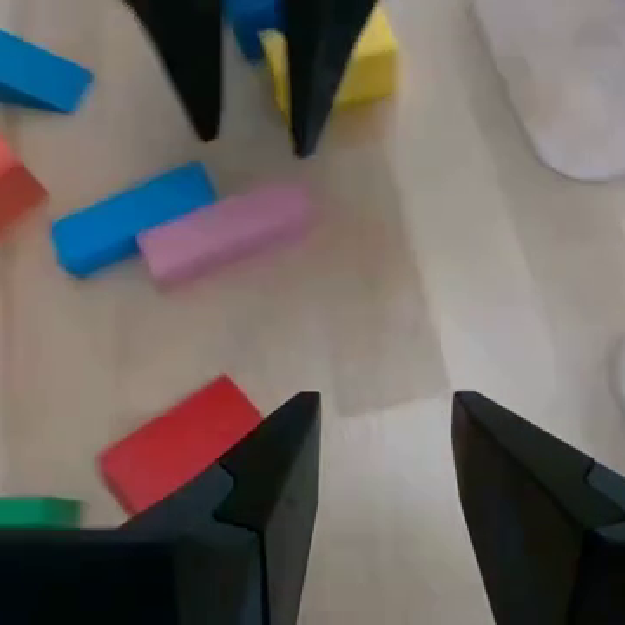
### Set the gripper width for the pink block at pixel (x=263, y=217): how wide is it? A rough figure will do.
26mm

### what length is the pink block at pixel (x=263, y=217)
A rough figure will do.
76mm

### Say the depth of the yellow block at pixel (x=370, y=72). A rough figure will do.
271mm

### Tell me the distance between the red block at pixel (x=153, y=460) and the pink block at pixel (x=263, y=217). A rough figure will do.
111mm

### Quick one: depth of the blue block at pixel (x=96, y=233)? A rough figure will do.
252mm

